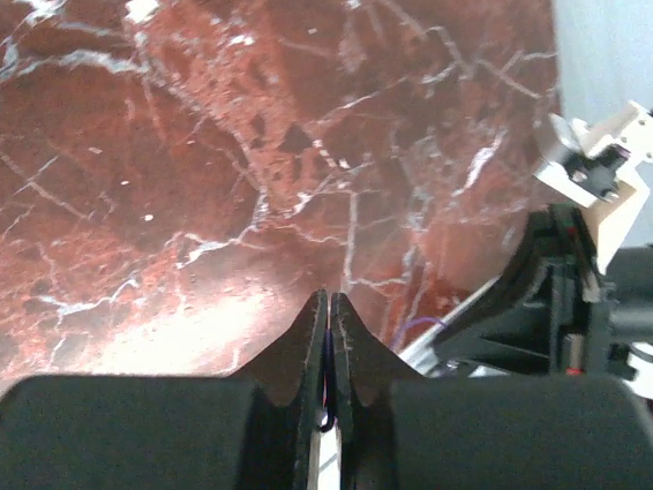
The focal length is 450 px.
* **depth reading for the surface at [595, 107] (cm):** 63.1
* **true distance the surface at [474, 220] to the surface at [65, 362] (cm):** 40.6
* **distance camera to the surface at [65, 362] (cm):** 25.5
